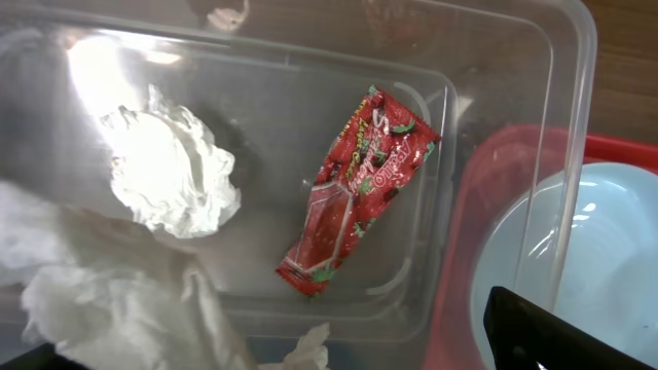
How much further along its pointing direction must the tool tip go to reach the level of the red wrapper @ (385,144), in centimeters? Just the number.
13.1
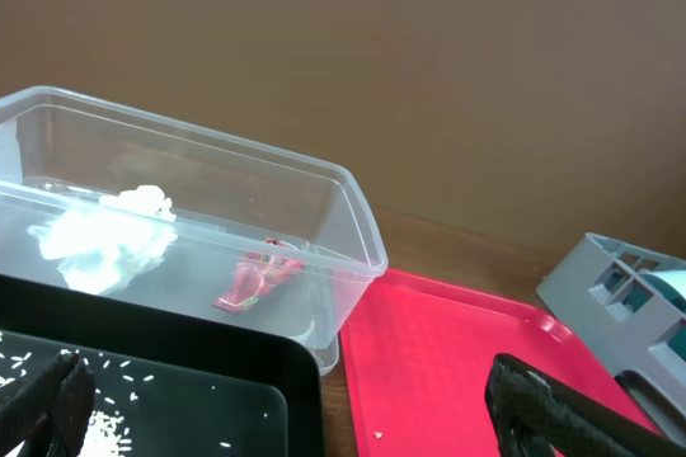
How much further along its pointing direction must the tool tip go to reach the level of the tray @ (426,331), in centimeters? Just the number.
25.5
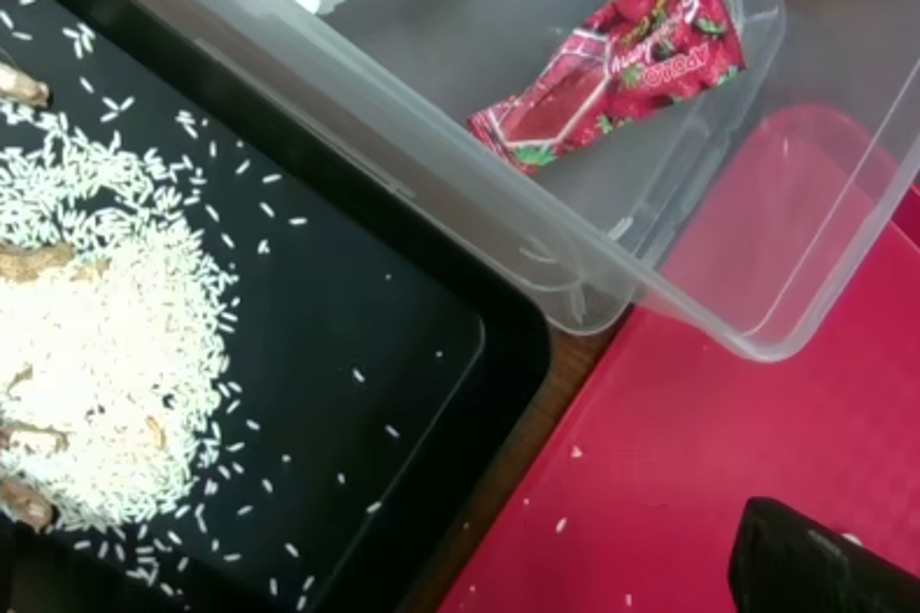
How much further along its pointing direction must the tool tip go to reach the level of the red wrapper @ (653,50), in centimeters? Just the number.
25.7
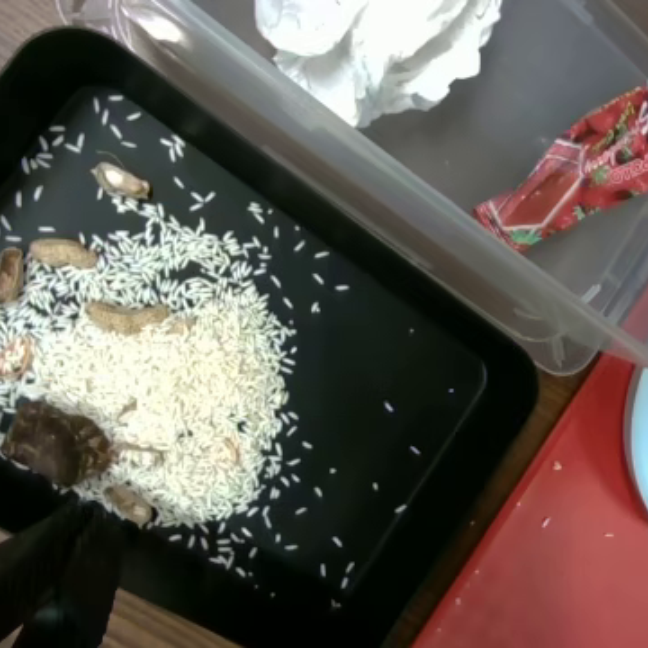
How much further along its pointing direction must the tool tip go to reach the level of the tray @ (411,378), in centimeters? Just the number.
20.0
